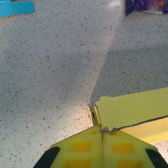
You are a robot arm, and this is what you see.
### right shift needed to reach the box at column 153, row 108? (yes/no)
Yes.

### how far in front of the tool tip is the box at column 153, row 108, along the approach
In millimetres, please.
7 mm.

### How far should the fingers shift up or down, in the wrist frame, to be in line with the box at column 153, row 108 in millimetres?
Up by 17 mm.

